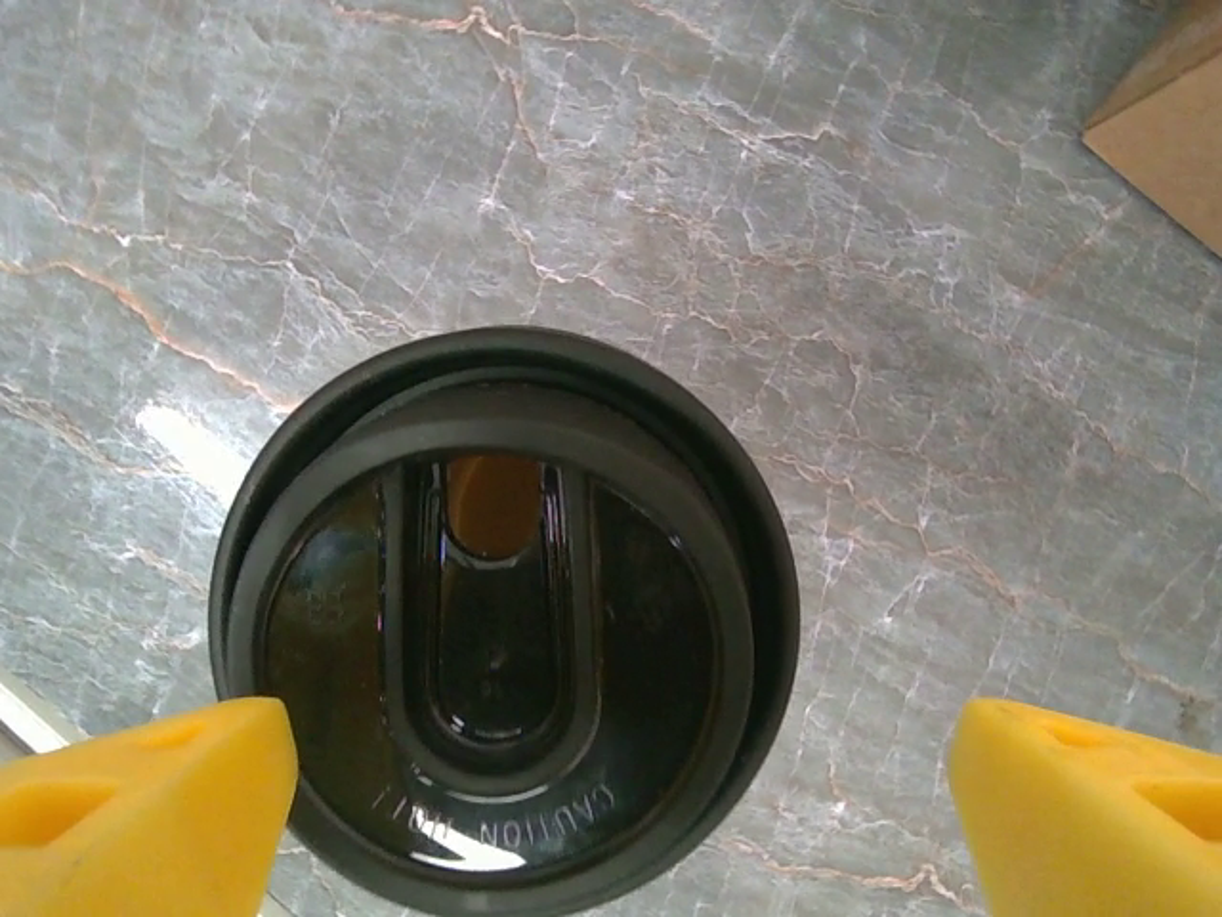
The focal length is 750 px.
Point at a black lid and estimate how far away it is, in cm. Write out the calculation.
Pixel: (562, 768)
Edge pixels: (369, 363), (648, 877)
Span in pixels = √((648 − 369)² + (877 − 363)²) = 585 px
Physical span ≈ 8.3 cm
Depth = focal length × physical span ÷ span in pixels = 750 × 8.3 ÷ 585 = 10.6 cm
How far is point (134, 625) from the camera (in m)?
0.225
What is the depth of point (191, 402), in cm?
22.2
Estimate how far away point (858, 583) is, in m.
0.223
